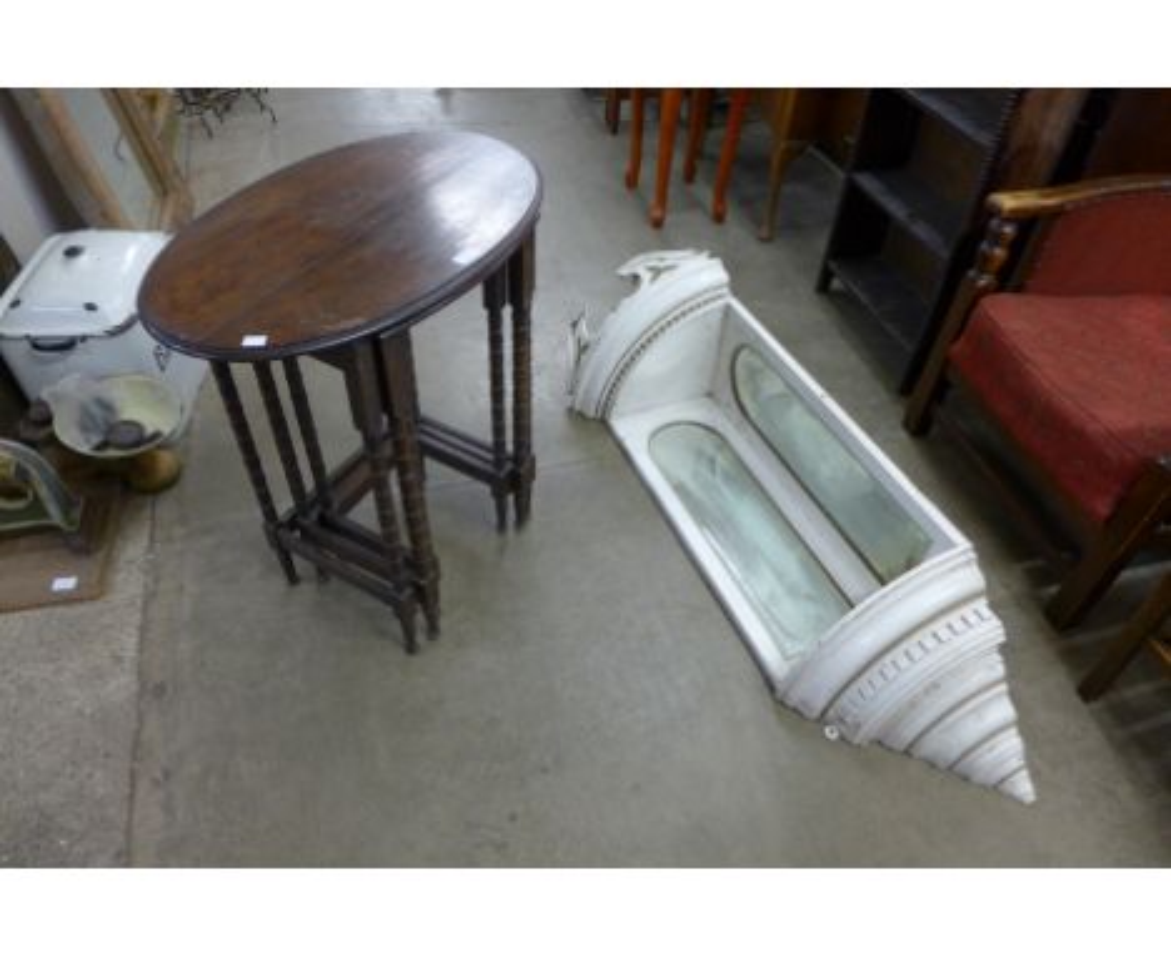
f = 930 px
[INFO] camera distance the surface at (569,601) minus the surface at (774,799): 0.29 m.
[INFO] the wooden table top depth value: 1.44 m.
[INFO] the surface at (987,281) vs the surface at (359,556) closest: The surface at (359,556).
[INFO] straight-line distance the wooden table top near (344,246) to the surface at (359,556): 0.62 m.
[INFO] the surface at (569,601) / the surface at (987,281) distance: 1.16 m.
